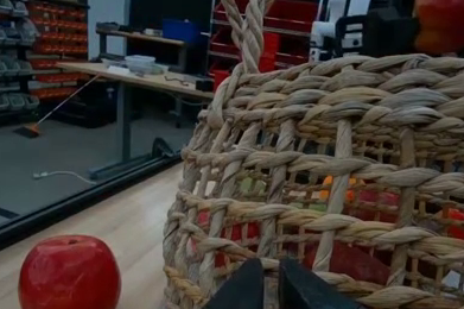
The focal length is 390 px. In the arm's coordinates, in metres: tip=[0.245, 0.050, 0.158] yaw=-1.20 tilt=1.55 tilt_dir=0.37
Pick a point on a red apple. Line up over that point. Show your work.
Red apple: pixel (70, 272)
Spot straight below the gripper: below the picture
Gap right in the picture ≈ -0.124 m
Gap up in the picture ≈ 0.156 m
Picture right, in the arm's axes = (cos(yaw), sin(yaw)) = (cos(-1.20), sin(-1.20)) = (0.362, -0.932)
Picture up, in the arm's axes = (-sin(yaw), cos(yaw)) = (0.932, 0.362)
Move = gap right * picture right + gap up * picture up = -0.124 * (0.362, -0.932) + 0.156 * (0.932, 0.362) = (0.101, 0.172) m
Target = tip + move = (0.245, 0.050) + (0.101, 0.172) = (0.346, 0.222) m
Length of the move = sqrt(0.101^2 + 0.172^2) = 0.199 m
Already lined up (within 0.02 m)? 0.199 >= 0.02, so no
